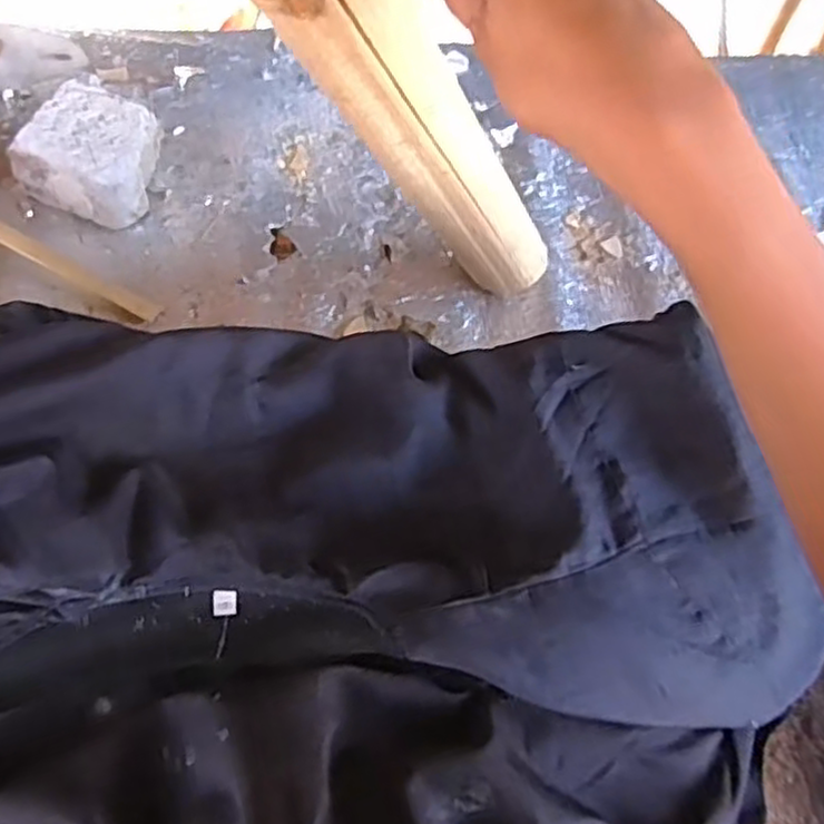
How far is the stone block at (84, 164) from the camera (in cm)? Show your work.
Edge pixels: (10, 141), (149, 207)
True size ≈ 16.3 cm
Apparent size = √((149 - 10)² + (207 - 141)²) = 154 px
Focal length ≈ 790 px
Distance = focal length · true size / apparent size = 790 · 16.3 / 154 = 83.6 cm
